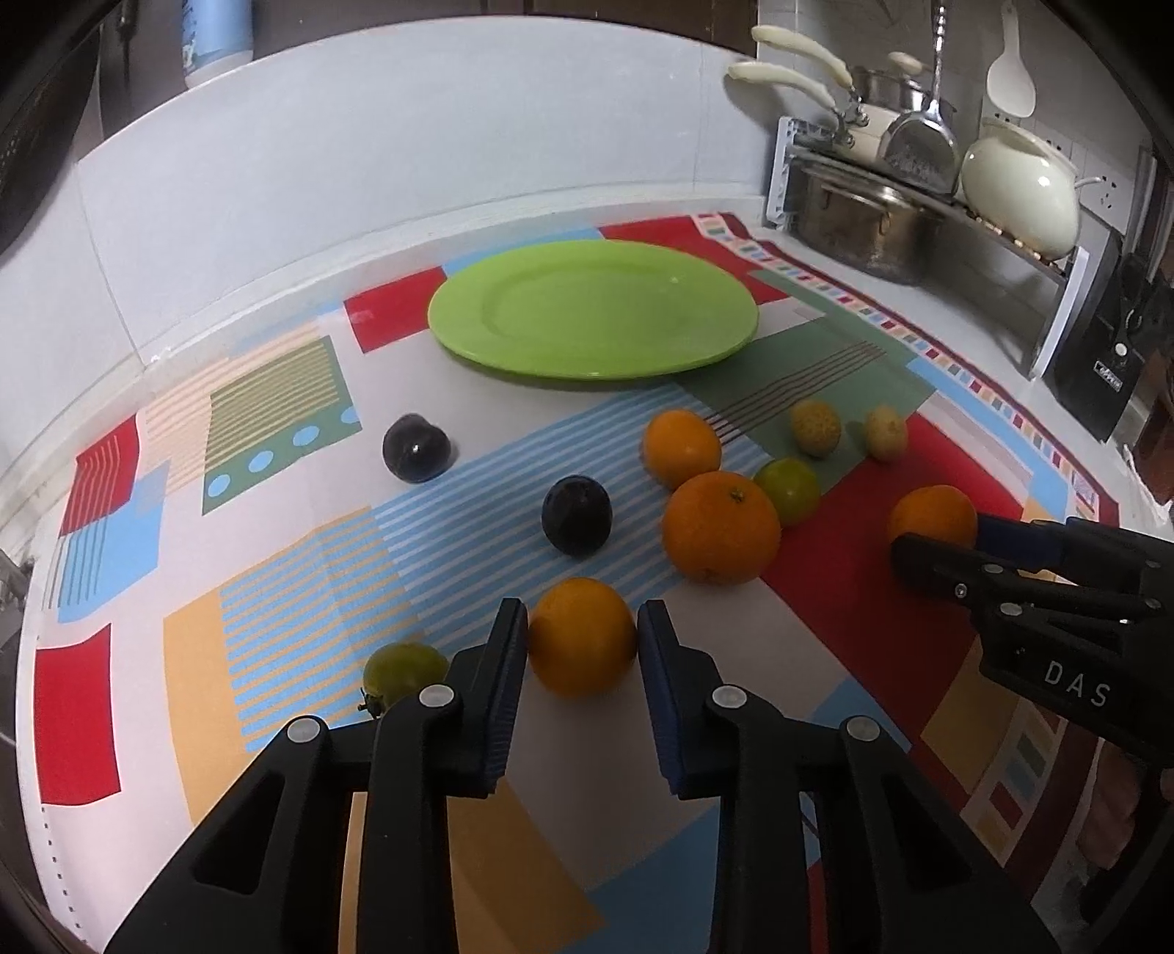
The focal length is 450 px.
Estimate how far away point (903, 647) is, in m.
0.13
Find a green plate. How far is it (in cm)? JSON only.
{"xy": [514, 353], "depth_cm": 23.0}
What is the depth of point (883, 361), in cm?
26.7
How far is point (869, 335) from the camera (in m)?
0.29
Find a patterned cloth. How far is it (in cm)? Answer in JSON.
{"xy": [844, 588], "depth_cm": 15.2}
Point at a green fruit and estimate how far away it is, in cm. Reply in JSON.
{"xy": [404, 668], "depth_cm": 11.4}
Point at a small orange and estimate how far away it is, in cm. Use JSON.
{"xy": [582, 635], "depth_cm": 10.9}
